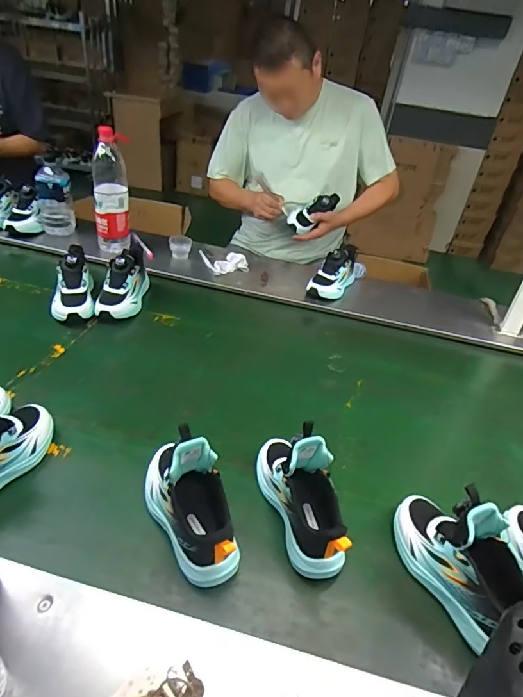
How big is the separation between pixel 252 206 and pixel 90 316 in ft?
2.017

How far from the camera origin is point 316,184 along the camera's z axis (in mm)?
1346

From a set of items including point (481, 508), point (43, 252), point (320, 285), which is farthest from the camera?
point (43, 252)

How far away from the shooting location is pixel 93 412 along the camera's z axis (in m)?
0.720

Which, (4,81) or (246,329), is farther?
(4,81)

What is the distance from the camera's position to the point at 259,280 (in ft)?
3.793

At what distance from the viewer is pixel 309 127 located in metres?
1.270

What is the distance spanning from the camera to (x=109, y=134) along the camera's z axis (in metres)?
1.048

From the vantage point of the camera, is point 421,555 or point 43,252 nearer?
point 421,555

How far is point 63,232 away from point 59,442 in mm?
822

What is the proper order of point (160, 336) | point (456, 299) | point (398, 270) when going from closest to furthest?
point (160, 336)
point (456, 299)
point (398, 270)

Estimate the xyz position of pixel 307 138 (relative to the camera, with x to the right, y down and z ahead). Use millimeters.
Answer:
(138, -623, 1282)

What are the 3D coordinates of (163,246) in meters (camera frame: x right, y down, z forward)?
(-0.283, -0.293, 1.245)

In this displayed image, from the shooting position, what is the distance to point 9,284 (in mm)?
1036

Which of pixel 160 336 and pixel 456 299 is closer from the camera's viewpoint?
pixel 160 336

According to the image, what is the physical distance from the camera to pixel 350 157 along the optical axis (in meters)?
1.330

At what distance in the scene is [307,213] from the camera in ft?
4.262

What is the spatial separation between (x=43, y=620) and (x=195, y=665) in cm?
16.7

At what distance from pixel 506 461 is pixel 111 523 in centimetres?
68.1

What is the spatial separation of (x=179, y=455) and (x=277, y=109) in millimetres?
1037

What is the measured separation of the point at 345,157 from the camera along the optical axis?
132.7cm

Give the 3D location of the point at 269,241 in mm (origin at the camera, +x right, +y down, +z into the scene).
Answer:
(26, -352, 1425)

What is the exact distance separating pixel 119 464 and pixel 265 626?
29.5 centimetres
